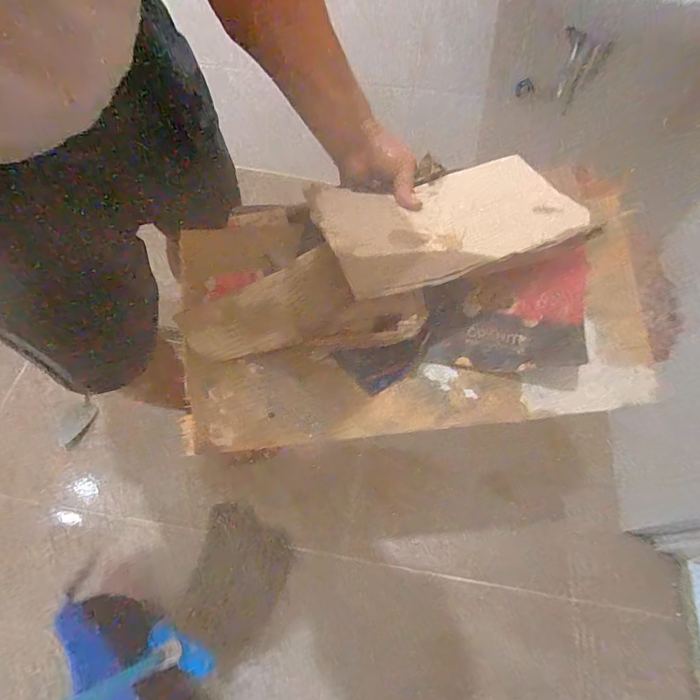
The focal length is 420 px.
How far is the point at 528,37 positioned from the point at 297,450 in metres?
1.141

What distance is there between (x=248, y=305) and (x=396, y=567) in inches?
28.53

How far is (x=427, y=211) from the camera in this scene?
513 mm

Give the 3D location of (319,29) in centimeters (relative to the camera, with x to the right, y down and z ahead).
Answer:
(-3.2, -33.6, 43.8)

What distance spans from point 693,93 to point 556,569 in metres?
1.026

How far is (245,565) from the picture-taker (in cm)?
92.2

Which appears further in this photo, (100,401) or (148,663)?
(100,401)

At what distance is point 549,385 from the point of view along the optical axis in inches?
19.43

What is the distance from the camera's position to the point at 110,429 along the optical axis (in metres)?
1.095

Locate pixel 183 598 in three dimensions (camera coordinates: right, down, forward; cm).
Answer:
(-34.6, 51.7, 87.0)

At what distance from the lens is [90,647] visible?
2.098ft

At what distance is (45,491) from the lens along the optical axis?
108.3 cm

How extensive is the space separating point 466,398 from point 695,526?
0.764 m

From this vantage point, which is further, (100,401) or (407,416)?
(100,401)

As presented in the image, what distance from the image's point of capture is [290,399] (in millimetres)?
491

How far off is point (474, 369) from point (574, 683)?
816 millimetres

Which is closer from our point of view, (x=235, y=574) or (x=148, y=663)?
(x=148, y=663)

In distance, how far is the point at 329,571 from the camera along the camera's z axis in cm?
92.7

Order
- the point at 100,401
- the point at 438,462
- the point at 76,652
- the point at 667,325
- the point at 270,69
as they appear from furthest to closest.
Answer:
1. the point at 100,401
2. the point at 438,462
3. the point at 76,652
4. the point at 667,325
5. the point at 270,69

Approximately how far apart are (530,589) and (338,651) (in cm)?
43.9

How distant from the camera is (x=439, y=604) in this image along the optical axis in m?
0.912

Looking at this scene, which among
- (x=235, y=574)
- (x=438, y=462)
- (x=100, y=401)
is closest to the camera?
(x=235, y=574)

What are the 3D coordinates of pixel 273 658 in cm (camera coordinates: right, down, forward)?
(-15.2, 61.7, 83.7)
